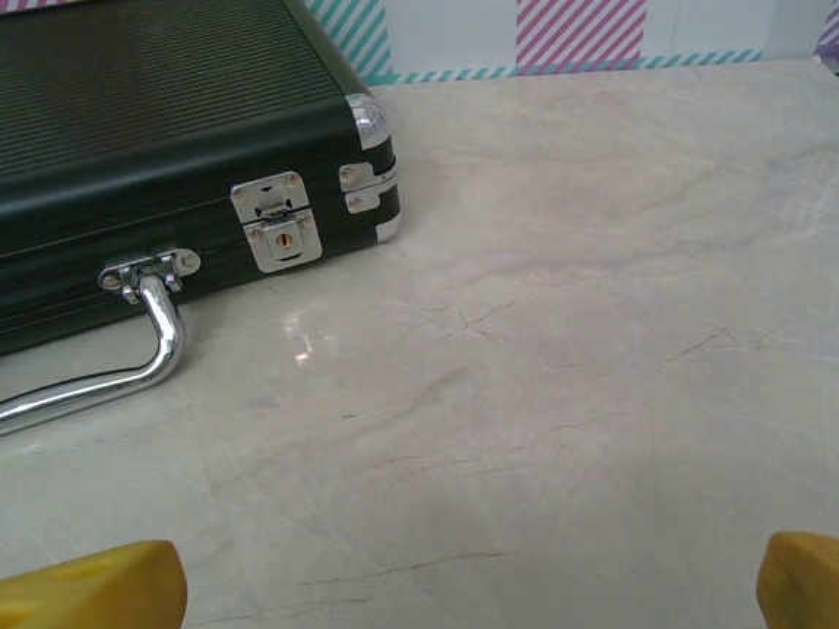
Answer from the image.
(1) Is pulling the curved silver handle at [105, 388] to the right in the photo a way to move it away from the silver latch at [278, 236]?
Solution: No
(2) If a cloth is pulled across the picture starting from the right edge, which gets covered first: the silver latch at [278, 236] or the curved silver handle at [105, 388]?
Solution: The silver latch
